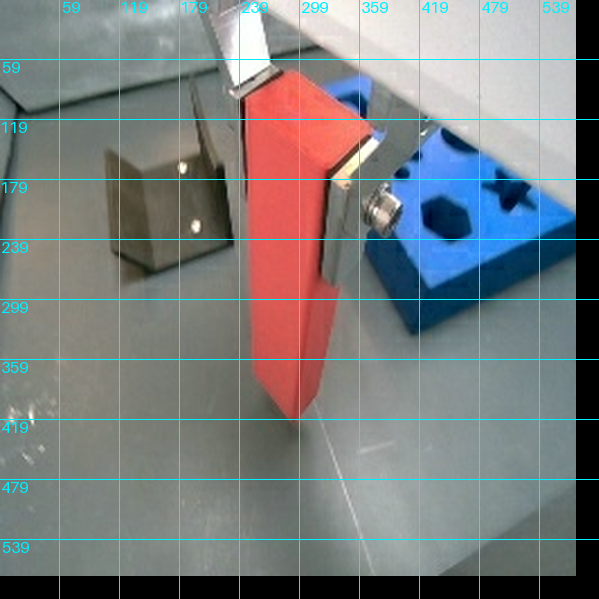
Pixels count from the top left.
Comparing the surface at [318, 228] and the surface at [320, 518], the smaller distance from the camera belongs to the surface at [318, 228].
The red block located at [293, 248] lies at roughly 0.139 m from the camera.
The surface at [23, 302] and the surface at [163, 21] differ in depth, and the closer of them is the surface at [23, 302].
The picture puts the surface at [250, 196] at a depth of 0.143 m.
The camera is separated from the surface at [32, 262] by 0.345 m.
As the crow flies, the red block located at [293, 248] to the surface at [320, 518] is 0.159 m.
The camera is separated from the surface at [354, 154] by 0.114 m.
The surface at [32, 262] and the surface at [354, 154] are 0.356 m apart.
